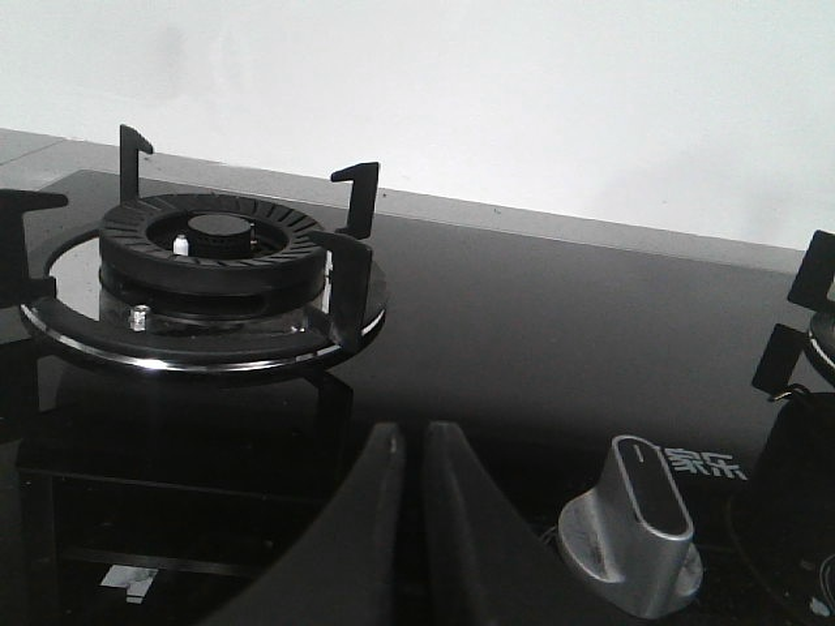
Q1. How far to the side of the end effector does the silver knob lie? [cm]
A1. For the silver knob: 5.7 centimetres to the right.

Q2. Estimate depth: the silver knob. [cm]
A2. That's 17.0 centimetres.

